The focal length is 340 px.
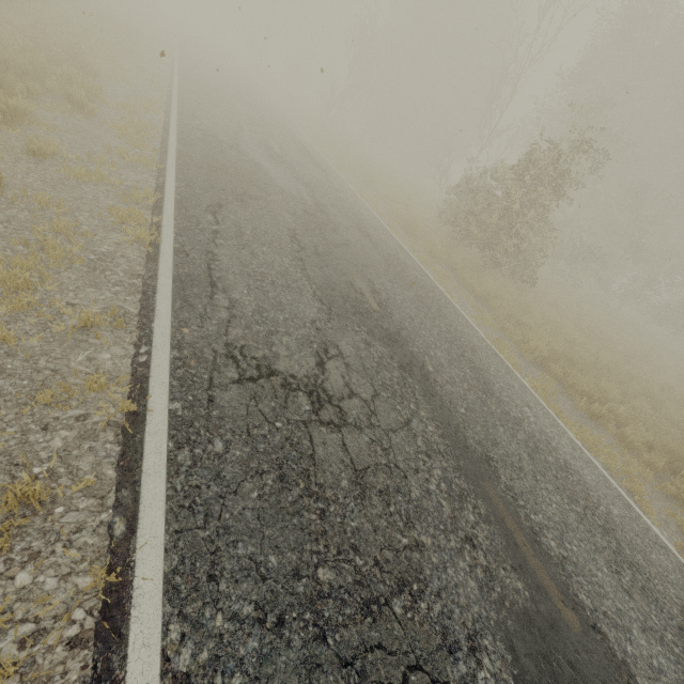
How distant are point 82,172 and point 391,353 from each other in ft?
19.7

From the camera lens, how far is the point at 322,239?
8.07 metres

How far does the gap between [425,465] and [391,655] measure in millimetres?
1859

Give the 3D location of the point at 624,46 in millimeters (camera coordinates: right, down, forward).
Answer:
(14891, -15567, 18016)

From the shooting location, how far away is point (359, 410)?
165 inches

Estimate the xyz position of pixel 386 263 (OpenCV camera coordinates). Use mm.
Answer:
(1175, -2082, 9062)

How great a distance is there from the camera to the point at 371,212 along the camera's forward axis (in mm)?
13344

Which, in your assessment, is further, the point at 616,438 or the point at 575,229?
the point at 575,229

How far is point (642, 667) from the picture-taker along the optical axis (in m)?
3.29

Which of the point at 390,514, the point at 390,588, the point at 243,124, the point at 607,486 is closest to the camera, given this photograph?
the point at 390,588

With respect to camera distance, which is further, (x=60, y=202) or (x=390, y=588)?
(x=60, y=202)

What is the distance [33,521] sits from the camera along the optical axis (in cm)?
227

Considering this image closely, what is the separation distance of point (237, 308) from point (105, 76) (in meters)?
11.9

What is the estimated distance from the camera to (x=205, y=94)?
15.4 metres

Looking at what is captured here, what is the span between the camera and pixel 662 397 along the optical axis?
1255 centimetres

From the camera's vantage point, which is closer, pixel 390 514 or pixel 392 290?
pixel 390 514

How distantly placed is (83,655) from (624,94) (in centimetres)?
2658

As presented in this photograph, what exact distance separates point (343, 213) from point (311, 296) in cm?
609

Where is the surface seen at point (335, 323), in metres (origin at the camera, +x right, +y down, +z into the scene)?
(-0.11, -0.30, 5.48)

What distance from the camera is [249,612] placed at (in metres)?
2.28

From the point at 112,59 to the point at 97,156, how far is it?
383 inches

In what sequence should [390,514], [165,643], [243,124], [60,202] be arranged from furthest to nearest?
[243,124], [60,202], [390,514], [165,643]

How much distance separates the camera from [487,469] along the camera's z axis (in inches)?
176
